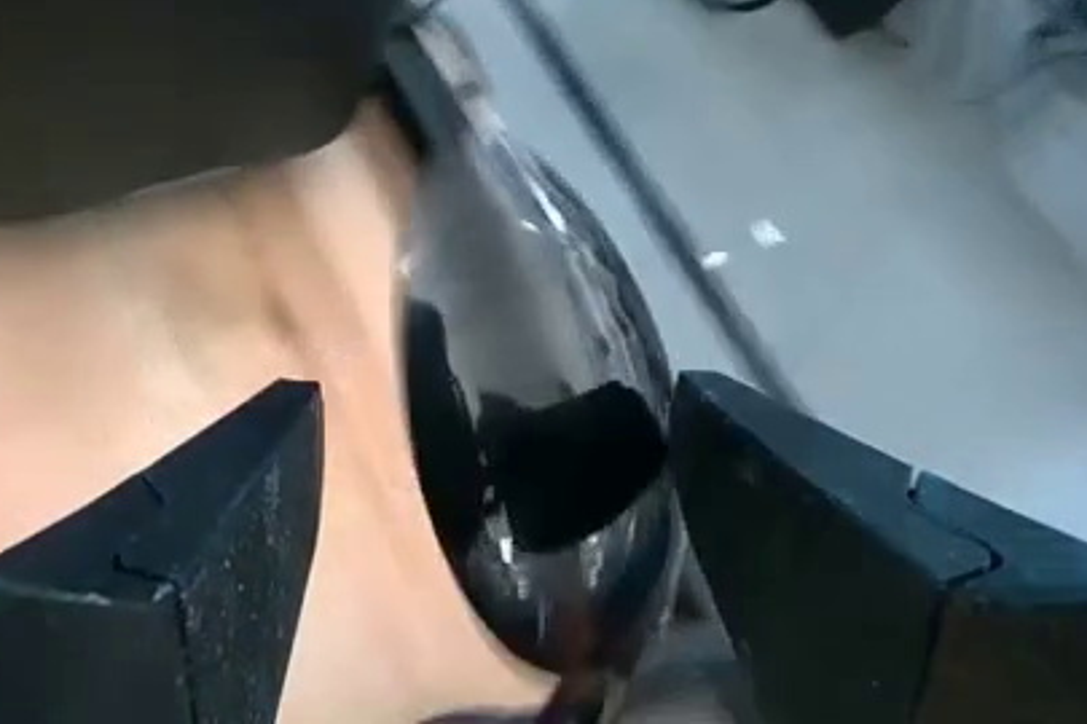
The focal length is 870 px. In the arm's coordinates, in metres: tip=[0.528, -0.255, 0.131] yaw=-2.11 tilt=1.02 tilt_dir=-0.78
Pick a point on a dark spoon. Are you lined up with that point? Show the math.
Dark spoon: at (532, 427)
Going straight down, the gripper lands at: (507, 395)
Gap right in the picture ~ 0.002 m
Gap up in the picture ~ -0.006 m
Picture right, in the arm's axes = (cos(yaw), sin(yaw)) = (cos(-2.11), sin(-2.11)) = (-0.513, -0.858)
Picture up, in the arm's axes = (-sin(yaw), cos(yaw)) = (0.858, -0.513)
Move = gap right * picture right + gap up * picture up = 0.002 * (-0.513, -0.858) + (-0.006) * (0.858, -0.513) = (-0.006, 0.001) m
Target = tip + move = (0.528, -0.255) + (-0.006, 0.001) = (0.522, -0.254) m
Length of the move = sqrt((-0.006)**2 + 0.001**2) = 0.006 m
Lined up (within 0.02 m)? 0.006 < 0.02, so yes
